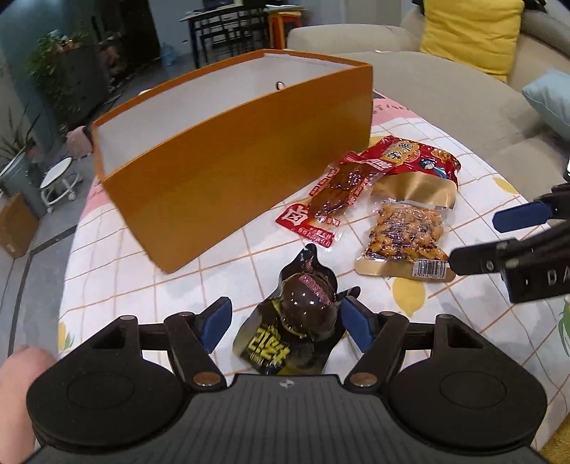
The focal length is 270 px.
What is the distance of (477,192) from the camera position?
0.255 meters

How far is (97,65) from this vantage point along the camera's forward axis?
92.44 inches

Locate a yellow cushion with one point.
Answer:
[470,32]

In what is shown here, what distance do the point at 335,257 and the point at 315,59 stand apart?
267 millimetres

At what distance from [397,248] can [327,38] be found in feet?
3.236

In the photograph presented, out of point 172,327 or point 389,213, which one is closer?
point 172,327

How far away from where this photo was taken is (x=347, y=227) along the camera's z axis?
244mm

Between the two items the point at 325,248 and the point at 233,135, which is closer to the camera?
the point at 233,135

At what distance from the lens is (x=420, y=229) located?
205 mm

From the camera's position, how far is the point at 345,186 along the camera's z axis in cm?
25.7

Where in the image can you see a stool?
(59, 178)

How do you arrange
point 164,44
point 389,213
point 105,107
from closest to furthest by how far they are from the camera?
point 389,213, point 105,107, point 164,44

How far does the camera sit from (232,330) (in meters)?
0.191

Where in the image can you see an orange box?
(242, 167)

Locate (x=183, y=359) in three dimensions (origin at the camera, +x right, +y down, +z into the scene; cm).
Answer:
(-3.0, 3.5, 6.8)

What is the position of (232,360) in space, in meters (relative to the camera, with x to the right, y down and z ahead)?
(-0.039, 0.088, 0.176)

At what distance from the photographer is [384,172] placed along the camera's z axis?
0.252 m

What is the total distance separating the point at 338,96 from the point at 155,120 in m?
0.250

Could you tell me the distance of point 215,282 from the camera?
0.727 feet

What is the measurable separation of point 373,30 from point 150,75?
12.418 feet
